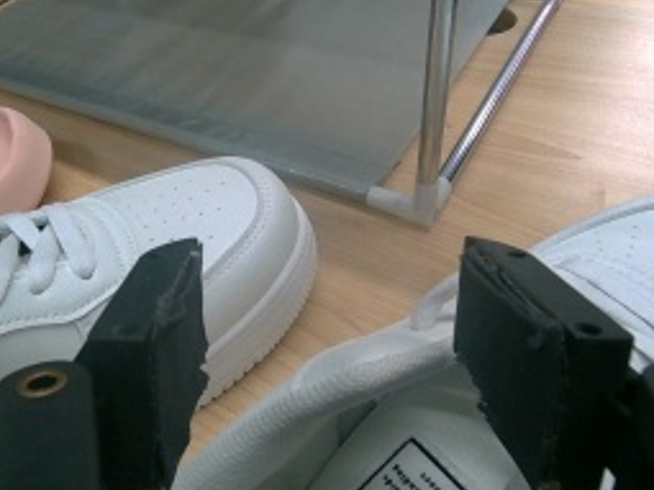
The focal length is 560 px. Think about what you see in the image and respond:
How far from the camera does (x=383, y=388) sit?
0.110 metres

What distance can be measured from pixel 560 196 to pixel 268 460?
224 mm

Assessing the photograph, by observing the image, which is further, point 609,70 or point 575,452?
point 609,70

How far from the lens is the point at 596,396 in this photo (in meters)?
0.071

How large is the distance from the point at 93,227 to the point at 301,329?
98 millimetres

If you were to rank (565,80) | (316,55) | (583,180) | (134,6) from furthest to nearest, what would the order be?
(134,6)
(316,55)
(565,80)
(583,180)

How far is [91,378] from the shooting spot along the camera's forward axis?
0.067 meters

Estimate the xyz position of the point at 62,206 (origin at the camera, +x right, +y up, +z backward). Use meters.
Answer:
(-0.100, 0.015, -0.203)

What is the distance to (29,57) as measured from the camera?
430 mm

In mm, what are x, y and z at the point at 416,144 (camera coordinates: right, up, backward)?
(50, 57, -321)

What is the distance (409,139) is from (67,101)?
23.6 cm

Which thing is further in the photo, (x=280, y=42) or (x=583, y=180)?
(x=280, y=42)

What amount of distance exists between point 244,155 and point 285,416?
0.229 metres

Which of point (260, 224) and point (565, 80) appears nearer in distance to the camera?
point (260, 224)

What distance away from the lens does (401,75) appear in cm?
36.9

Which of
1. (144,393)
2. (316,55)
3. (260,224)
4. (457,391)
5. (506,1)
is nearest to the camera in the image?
(144,393)

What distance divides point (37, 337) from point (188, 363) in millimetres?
105

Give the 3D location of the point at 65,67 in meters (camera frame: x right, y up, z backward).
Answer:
(-0.201, 0.136, -0.413)

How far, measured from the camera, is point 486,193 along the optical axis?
294mm

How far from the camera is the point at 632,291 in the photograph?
16.5 cm

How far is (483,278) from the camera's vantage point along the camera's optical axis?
3.54 inches

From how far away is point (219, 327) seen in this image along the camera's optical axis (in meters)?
0.204

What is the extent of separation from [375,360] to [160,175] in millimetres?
156
